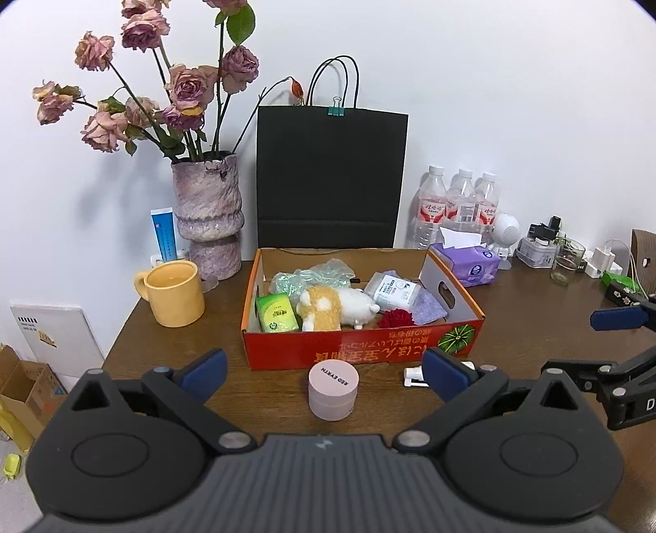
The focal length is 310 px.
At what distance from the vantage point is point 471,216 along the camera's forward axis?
2.102ft

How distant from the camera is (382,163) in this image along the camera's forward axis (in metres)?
0.498

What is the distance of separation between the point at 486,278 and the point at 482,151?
30.2 cm

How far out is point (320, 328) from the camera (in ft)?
1.309

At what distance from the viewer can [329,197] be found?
0.522m

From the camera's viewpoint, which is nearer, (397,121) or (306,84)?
(397,121)

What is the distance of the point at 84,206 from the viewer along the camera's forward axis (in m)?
0.571

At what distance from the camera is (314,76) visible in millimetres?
508

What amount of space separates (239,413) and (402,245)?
1.780 feet

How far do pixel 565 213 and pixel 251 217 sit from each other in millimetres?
905

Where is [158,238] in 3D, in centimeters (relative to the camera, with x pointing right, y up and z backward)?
(-33.3, 7.5, -54.3)

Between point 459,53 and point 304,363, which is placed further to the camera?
point 459,53

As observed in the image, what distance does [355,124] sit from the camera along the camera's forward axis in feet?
1.526

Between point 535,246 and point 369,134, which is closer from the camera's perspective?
point 369,134

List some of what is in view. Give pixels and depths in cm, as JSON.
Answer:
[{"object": "plush toy", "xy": [336, 308], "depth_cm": 43.0}, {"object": "wipes tub", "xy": [391, 289], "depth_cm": 49.2}, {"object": "black paper bag", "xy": [330, 176], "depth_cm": 50.3}, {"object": "pink jar", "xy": [333, 388], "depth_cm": 31.3}, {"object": "green packet", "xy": [276, 313], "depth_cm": 45.1}, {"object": "yellow mug", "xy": [174, 293], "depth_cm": 43.1}]

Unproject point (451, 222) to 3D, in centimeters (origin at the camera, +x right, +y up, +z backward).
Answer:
(28.3, 11.9, -64.3)

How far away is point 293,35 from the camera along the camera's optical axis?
46.1cm

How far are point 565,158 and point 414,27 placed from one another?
0.560m
